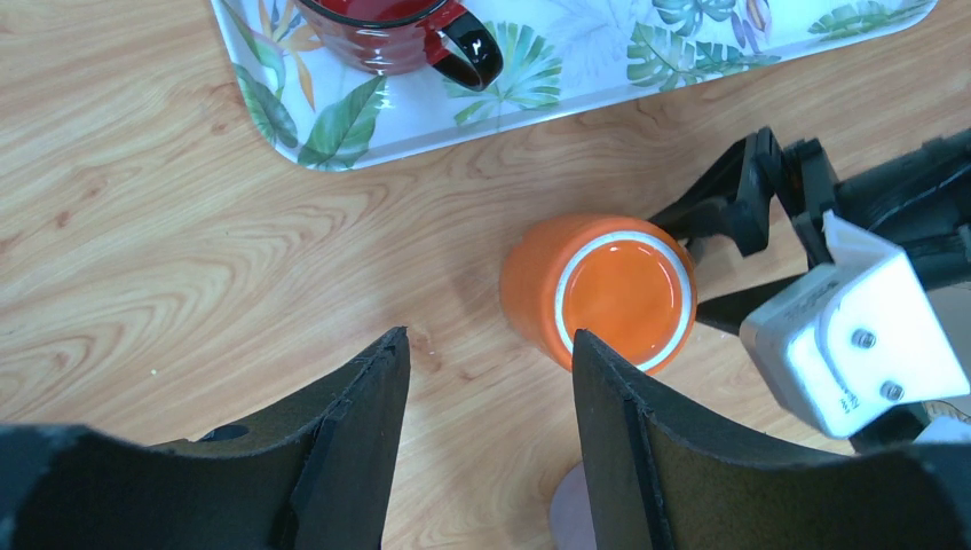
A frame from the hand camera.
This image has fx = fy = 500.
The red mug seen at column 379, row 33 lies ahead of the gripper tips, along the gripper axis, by 123 millimetres.
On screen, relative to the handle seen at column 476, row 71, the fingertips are lower.
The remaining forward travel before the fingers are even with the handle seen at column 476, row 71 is 130 millimetres.
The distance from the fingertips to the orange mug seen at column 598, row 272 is 100 millimetres.
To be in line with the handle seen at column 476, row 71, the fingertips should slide 7 millimetres to the left.
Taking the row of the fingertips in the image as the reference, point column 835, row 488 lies below it.
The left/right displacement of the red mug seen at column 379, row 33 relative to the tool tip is 46 millimetres to the left.
